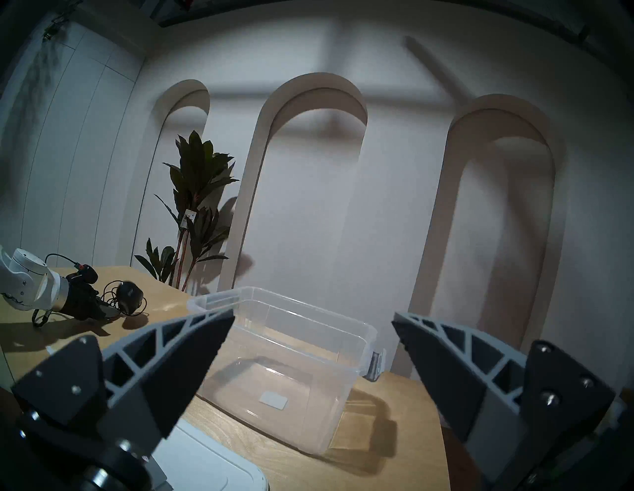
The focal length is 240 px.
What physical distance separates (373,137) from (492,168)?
81.2 cm

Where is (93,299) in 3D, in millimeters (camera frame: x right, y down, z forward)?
(-468, 117, 439)

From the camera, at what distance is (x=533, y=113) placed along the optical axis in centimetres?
123.4

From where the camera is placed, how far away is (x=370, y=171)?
146.1 cm

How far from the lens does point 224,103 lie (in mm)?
1817

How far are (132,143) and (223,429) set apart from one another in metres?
2.804

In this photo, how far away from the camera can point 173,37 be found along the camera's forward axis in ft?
6.967

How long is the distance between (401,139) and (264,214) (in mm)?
1097

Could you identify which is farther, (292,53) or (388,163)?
(292,53)

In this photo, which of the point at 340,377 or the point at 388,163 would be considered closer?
the point at 340,377

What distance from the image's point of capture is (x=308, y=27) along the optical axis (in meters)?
1.649

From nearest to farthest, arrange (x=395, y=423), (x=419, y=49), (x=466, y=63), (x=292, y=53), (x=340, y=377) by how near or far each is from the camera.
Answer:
(x=340, y=377), (x=395, y=423), (x=466, y=63), (x=419, y=49), (x=292, y=53)

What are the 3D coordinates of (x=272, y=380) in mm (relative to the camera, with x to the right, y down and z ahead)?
(-54, 180, 309)

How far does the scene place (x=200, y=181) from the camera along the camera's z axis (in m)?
1.543

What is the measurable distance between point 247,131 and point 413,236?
4.554 feet

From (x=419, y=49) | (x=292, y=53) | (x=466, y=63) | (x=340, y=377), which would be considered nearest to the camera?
(x=340, y=377)

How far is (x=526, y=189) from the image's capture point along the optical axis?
1351mm

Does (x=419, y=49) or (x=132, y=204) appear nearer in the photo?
(x=419, y=49)

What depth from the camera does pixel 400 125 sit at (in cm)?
141.9

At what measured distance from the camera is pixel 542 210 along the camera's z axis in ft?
4.307

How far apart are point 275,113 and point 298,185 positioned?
2.099 ft

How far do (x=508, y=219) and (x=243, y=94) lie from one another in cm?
209.8

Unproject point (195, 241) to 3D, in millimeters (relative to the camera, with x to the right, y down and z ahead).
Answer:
(-792, -20, 1576)
